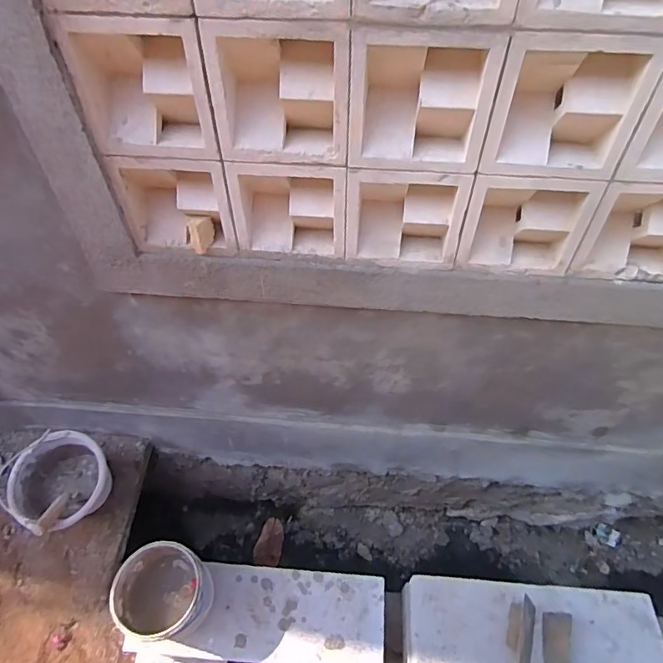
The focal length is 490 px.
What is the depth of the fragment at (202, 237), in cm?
91.3
